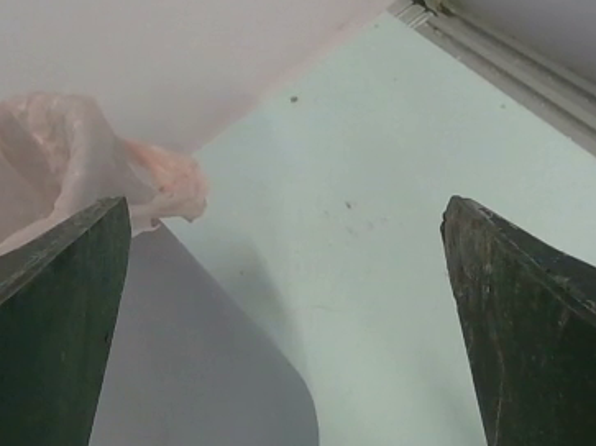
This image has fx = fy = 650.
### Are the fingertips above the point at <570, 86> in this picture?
No.

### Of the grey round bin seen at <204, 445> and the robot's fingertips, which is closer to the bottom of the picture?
The grey round bin seen at <204, 445> is closer to the bottom edge than the robot's fingertips.

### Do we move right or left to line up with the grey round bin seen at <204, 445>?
The grey round bin seen at <204, 445>? left.

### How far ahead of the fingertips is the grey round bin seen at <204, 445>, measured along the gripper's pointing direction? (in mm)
8 millimeters along the approach axis.

